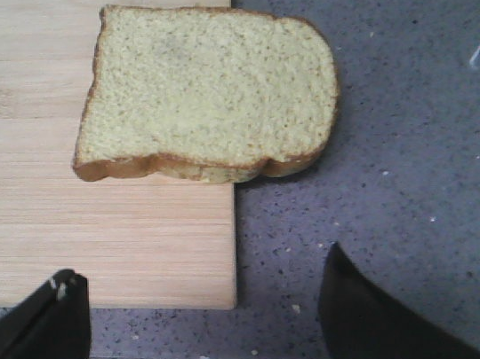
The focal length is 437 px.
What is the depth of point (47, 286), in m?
0.101
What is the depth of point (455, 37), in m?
0.287
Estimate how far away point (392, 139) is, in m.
0.259
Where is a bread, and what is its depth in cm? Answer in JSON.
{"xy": [208, 95], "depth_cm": 24.4}
